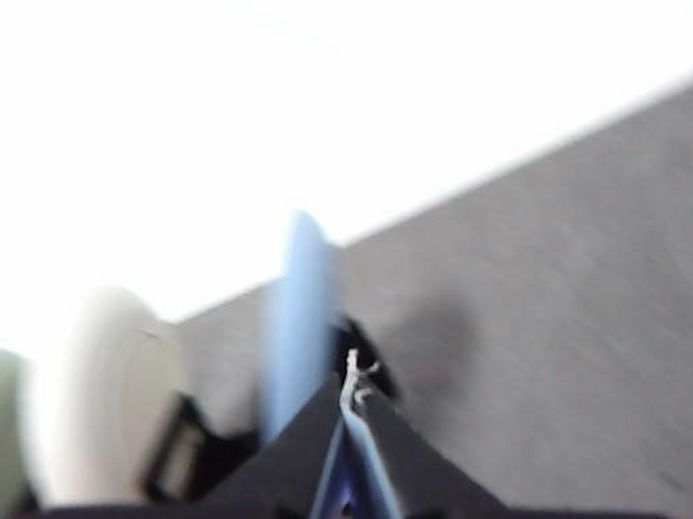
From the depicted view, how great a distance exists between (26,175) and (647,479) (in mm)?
784

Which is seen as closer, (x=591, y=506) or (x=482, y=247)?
(x=591, y=506)

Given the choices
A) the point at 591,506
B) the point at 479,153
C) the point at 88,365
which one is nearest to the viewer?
the point at 591,506

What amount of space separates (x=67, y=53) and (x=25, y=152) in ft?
0.49

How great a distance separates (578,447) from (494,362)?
0.11 meters

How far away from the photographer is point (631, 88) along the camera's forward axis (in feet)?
2.38

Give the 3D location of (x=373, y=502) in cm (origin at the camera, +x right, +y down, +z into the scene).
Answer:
(0.4, 3.7, 9.4)

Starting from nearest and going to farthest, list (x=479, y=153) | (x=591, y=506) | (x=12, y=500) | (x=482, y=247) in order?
1. (x=591, y=506)
2. (x=12, y=500)
3. (x=482, y=247)
4. (x=479, y=153)

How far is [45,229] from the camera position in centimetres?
84.3

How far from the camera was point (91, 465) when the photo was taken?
39.4 cm

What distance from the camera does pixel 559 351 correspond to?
441 mm

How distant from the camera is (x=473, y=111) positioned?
2.435ft

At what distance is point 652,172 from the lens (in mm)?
595

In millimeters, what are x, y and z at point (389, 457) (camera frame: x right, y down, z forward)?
(7, 30, 92)

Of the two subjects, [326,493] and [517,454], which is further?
[517,454]

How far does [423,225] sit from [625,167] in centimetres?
23.7

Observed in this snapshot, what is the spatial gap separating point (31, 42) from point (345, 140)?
38.0 cm

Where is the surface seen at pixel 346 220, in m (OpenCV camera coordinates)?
(0.000, -0.053, 0.820)

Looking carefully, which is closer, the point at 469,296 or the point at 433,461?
the point at 433,461

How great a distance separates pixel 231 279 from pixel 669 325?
23.43 inches

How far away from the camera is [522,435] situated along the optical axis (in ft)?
1.28

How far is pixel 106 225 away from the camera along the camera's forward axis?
0.83 metres

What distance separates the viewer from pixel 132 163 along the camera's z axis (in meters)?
0.79
